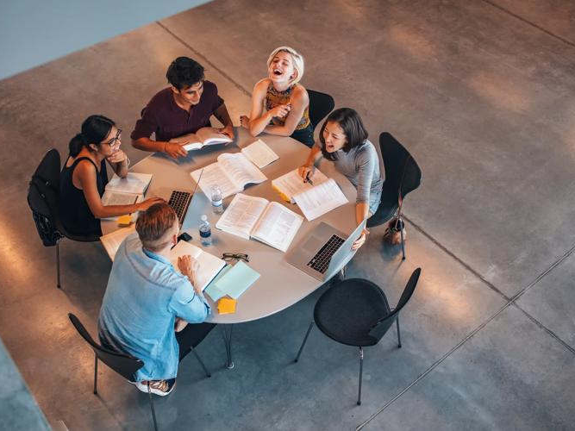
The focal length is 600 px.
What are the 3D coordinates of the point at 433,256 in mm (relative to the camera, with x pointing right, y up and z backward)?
(1102, -310, -4540)

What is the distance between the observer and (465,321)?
4.18m

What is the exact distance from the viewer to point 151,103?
408cm

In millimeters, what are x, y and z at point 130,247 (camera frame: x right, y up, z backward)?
(-780, -161, -2982)

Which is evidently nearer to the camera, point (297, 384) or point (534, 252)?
point (297, 384)

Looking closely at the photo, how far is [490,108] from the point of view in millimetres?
5681

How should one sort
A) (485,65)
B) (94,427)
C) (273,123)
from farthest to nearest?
(485,65) > (273,123) > (94,427)

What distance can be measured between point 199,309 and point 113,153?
1205 millimetres

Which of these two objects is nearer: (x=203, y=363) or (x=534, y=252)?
(x=203, y=363)

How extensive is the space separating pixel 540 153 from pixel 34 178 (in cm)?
413

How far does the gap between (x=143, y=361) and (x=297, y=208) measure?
1309 mm

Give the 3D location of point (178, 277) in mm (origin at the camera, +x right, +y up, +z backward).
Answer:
(-538, -303, -2947)

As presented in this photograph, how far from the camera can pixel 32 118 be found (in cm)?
538

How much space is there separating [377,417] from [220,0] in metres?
4.64

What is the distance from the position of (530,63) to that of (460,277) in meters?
2.93

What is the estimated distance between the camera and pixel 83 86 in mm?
5694

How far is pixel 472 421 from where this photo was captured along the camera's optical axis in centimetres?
371

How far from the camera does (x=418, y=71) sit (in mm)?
6032

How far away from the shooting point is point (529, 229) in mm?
4728

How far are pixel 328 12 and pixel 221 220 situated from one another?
389cm

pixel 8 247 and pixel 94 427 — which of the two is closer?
pixel 94 427

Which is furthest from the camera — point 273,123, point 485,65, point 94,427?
point 485,65

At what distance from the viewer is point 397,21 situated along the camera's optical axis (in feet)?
21.7
